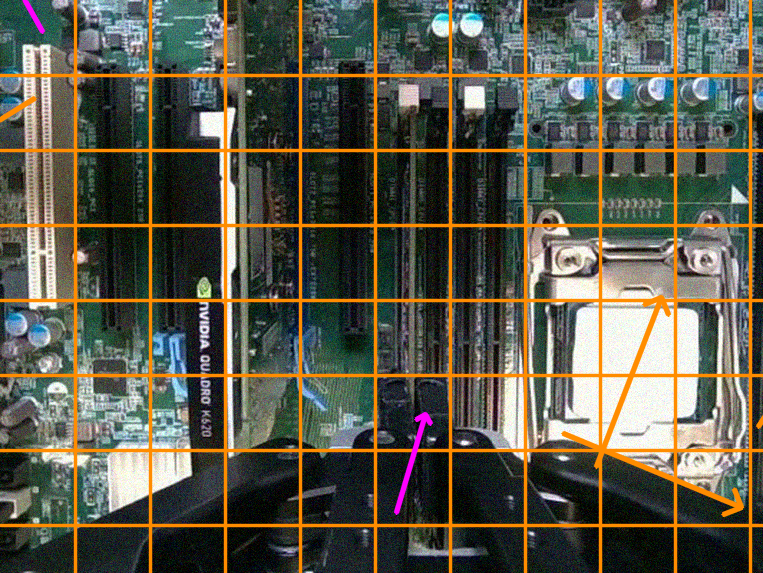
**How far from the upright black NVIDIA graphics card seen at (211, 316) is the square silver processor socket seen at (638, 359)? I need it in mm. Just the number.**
145

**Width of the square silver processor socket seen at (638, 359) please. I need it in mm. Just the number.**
44

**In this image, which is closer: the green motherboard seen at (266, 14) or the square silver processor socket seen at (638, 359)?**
green motherboard

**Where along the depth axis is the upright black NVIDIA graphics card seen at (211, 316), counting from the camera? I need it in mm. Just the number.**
128

